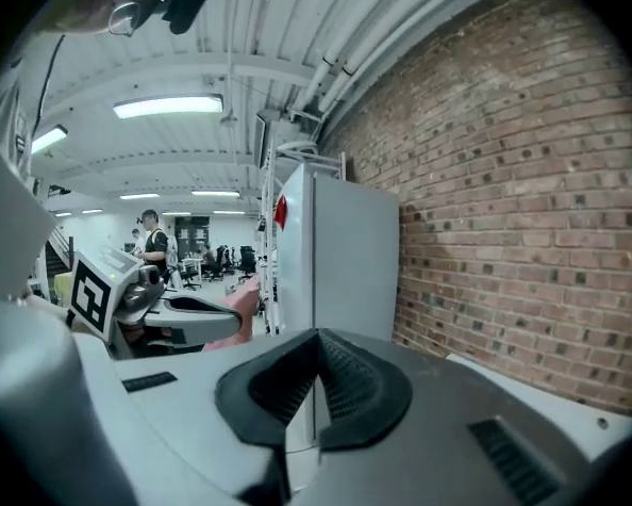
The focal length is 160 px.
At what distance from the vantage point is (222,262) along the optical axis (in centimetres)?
438.2

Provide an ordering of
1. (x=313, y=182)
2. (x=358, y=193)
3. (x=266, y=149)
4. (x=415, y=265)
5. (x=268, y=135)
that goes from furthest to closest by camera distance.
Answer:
(x=266, y=149) → (x=268, y=135) → (x=415, y=265) → (x=358, y=193) → (x=313, y=182)

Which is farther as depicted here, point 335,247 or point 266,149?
point 266,149

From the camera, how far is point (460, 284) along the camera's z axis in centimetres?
53.7

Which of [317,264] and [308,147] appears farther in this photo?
[308,147]

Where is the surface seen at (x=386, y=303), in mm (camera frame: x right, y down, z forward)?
(368, 263, 776)

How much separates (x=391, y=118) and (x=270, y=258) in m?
1.24

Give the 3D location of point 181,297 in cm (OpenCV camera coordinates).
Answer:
(-16.7, 5.6, 16.2)

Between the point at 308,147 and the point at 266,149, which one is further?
the point at 266,149

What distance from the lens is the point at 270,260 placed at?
3.502 feet

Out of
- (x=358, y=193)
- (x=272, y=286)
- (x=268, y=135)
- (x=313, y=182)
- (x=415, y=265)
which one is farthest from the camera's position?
(x=268, y=135)

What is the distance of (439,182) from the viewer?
59.6 centimetres

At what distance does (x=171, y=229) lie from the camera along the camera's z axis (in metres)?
3.81

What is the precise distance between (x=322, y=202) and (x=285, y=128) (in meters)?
1.59

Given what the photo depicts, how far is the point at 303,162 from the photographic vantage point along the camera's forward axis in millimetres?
1103

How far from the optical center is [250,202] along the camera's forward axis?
13.751 feet

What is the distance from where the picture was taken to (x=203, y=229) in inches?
165.82

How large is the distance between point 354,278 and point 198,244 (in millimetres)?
5094

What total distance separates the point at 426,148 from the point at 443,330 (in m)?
0.90

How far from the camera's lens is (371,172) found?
1032 mm

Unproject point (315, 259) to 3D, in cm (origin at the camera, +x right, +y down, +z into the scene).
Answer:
(-0.2, 2.4, 59.2)

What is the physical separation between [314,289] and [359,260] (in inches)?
9.20

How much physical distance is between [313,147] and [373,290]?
44.69 inches
